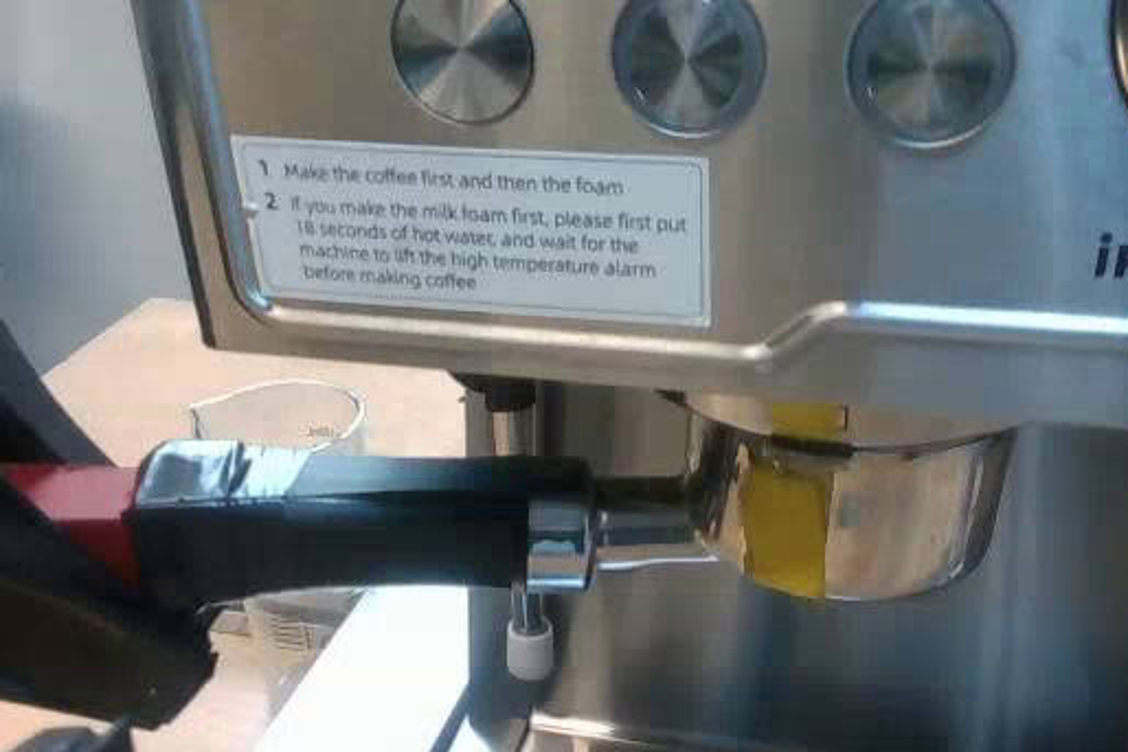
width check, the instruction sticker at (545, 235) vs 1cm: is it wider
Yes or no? yes
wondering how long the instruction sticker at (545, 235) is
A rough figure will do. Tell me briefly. Roughly 7cm at its longest.
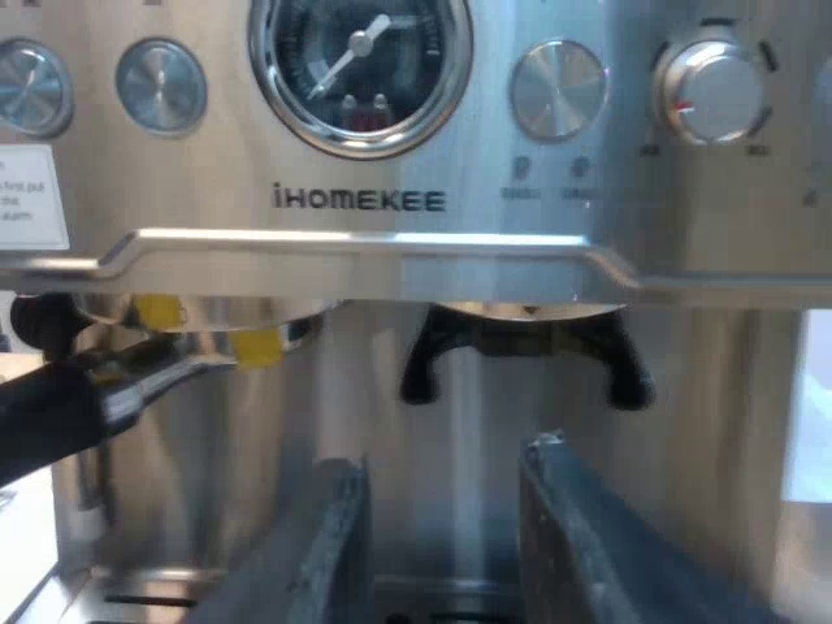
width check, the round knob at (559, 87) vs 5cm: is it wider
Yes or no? no
